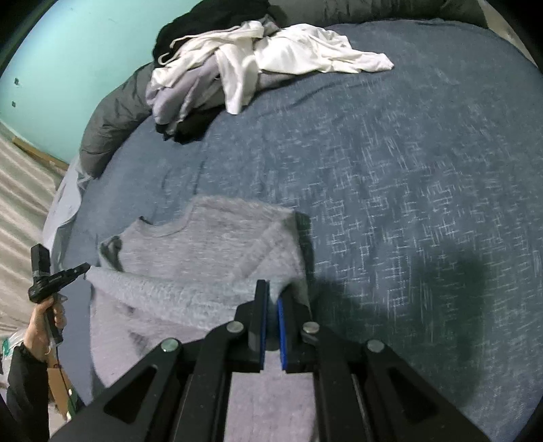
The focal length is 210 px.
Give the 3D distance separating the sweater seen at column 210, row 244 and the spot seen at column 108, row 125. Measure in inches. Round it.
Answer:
33 inches.
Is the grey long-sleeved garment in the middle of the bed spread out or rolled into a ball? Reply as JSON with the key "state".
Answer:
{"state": "spread out"}
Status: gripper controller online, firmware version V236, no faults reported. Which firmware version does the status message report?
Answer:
The reported firmware version is V236.
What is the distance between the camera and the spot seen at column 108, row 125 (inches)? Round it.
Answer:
22 inches.
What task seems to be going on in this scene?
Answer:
Folding clothes
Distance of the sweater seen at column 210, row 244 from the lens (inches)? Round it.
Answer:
8 inches.
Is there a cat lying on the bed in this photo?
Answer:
No, there isn't
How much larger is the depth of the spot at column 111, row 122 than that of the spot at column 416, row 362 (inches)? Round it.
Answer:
18 inches.
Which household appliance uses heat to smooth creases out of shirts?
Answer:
An iron
